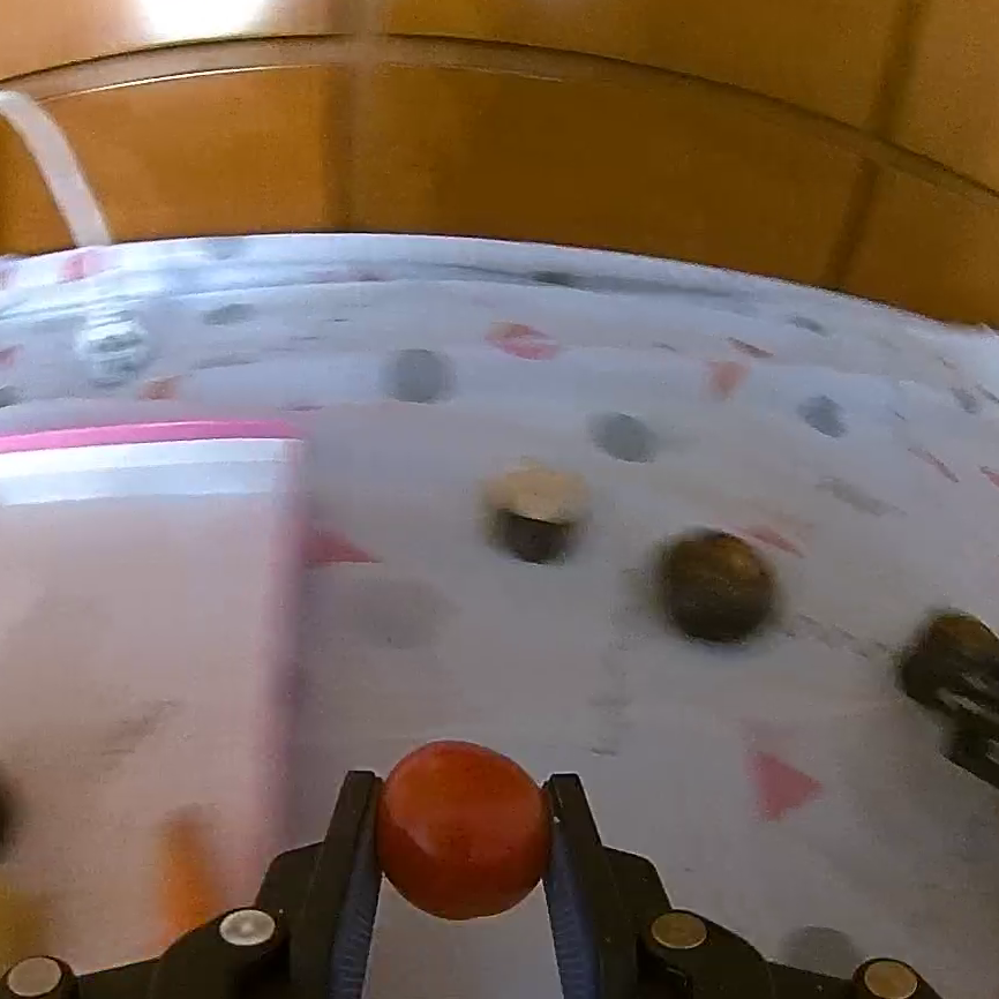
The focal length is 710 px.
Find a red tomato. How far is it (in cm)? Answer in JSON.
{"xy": [460, 830], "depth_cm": 9.8}
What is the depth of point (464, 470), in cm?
29.1
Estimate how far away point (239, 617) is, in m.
0.216
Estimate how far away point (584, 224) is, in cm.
43.1
